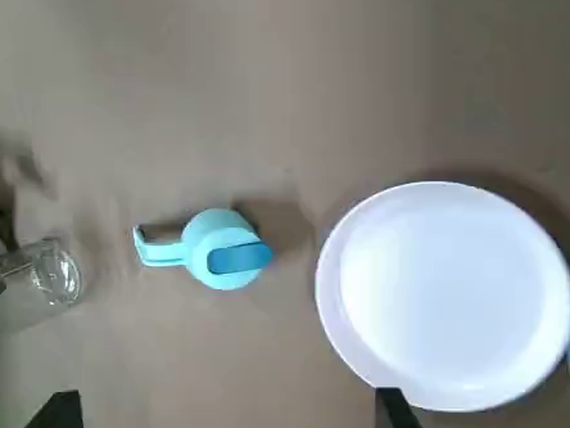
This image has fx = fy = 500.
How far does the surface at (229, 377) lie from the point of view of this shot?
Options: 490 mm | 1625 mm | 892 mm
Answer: 490 mm
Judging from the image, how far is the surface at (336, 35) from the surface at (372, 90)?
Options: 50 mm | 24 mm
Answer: 50 mm
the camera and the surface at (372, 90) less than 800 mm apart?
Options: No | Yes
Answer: Yes
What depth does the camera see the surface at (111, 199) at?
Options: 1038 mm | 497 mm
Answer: 497 mm
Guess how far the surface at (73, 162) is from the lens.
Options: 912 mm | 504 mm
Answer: 504 mm
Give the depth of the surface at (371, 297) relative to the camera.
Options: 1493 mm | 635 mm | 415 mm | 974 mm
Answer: 415 mm
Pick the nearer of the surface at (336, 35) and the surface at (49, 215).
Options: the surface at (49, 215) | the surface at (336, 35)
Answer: the surface at (336, 35)
